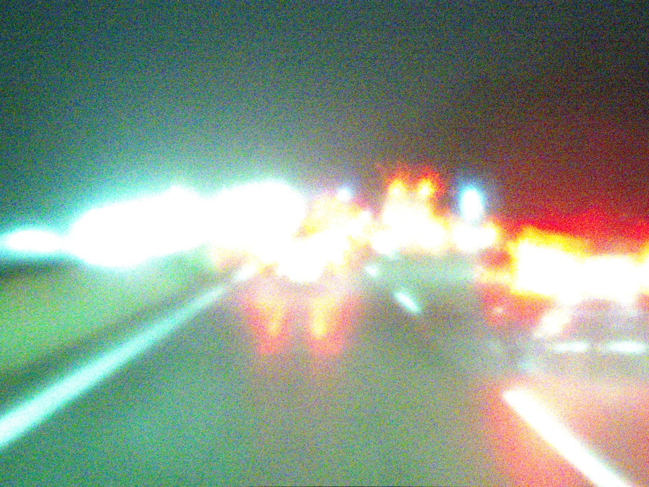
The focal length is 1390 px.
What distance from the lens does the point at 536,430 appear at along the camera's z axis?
10505 mm

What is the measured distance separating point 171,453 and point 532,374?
5211 mm

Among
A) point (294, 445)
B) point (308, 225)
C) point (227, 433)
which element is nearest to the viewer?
point (294, 445)

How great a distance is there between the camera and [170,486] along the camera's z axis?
8.15m

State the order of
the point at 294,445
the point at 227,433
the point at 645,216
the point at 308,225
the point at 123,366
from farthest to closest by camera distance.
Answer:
the point at 308,225
the point at 123,366
the point at 645,216
the point at 227,433
the point at 294,445

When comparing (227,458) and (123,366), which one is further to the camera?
(123,366)

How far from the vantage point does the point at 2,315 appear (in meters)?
14.3

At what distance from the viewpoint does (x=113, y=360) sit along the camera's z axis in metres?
15.1

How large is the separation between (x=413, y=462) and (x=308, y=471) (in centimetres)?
75

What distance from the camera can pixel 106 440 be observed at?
10.1 metres

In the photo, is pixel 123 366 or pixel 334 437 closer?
pixel 334 437

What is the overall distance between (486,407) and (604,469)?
10.5 feet

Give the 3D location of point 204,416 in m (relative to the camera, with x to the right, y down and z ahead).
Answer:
(-0.95, 1.35, 10.94)

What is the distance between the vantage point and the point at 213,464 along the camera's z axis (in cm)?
894

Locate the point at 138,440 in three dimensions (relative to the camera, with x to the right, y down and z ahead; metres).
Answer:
(-1.35, 1.41, 10.08)

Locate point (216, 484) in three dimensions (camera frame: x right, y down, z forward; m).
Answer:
(-0.64, 1.42, 8.23)

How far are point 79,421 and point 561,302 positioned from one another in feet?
15.6

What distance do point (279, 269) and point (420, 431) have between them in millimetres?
18480

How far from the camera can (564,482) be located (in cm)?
821

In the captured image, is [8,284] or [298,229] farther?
[298,229]

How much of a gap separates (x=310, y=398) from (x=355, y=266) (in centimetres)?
1645

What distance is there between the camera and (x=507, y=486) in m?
8.22

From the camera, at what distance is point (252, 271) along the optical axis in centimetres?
2849
